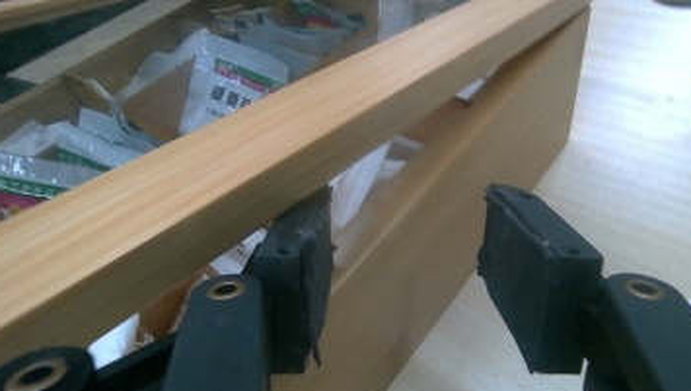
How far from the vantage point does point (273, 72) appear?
7.35 inches

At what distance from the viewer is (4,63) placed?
0.234m

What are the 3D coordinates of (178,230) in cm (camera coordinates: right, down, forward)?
(-2.7, 0.6, 7.1)

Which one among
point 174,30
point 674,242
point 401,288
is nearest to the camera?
point 401,288

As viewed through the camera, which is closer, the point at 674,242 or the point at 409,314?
the point at 409,314

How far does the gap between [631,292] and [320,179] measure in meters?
0.058

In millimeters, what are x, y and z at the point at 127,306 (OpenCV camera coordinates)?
(-35, 18, 70)

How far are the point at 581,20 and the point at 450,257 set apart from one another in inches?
4.34

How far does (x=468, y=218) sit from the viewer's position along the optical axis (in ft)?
0.500

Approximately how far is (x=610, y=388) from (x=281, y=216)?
6.2 centimetres

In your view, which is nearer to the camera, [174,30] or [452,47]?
[452,47]

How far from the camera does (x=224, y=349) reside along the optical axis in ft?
0.183

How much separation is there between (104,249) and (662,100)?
0.882 feet

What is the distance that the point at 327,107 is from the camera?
0.300 feet

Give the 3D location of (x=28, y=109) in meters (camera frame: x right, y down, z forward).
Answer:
(-0.165, -0.045, 0.228)

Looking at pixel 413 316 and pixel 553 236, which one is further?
pixel 413 316

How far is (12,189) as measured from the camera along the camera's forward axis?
17.0cm

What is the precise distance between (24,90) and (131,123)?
0.343ft

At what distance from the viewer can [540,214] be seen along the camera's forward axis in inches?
3.21

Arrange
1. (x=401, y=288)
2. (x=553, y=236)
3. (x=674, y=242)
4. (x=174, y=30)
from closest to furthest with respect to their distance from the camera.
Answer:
(x=553, y=236) < (x=401, y=288) < (x=674, y=242) < (x=174, y=30)

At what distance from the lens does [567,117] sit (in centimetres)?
20.0

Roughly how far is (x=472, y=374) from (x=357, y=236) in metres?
0.081

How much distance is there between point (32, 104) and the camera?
229mm
